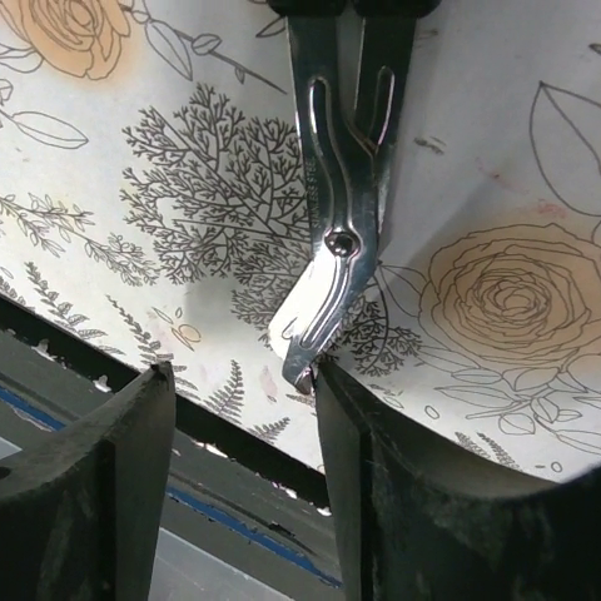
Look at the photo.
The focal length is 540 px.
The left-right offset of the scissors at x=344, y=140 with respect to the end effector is 18 millimetres right.
